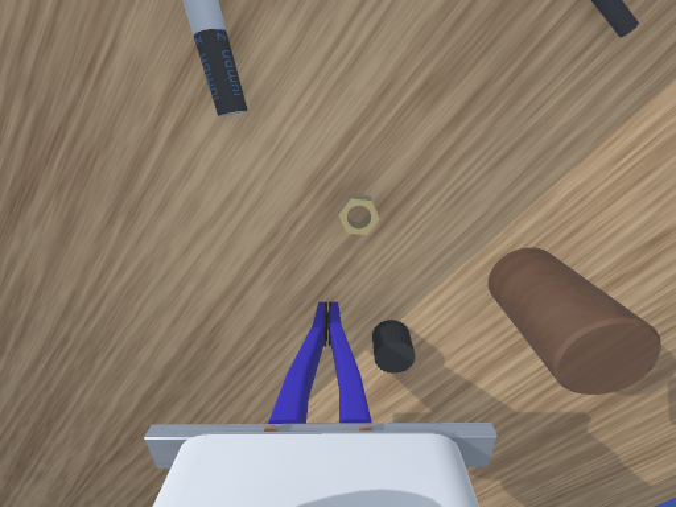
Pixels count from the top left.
Can you tell me whether the battery at (215, 56) or the nut at (363, 225) is closer to the camera? the battery
how far is the cap at (392, 346) from the battery at (215, 56) in real life around 17.3 centimetres
Tell me the distance from the viewpoint to pixel (343, 140). around 16.0 centimetres
Of the two, the cylinder at (573, 324) and pixel (403, 115), which is closest to the camera? the cylinder at (573, 324)
Quick one: depth of the cap at (392, 346)? around 18.6 centimetres
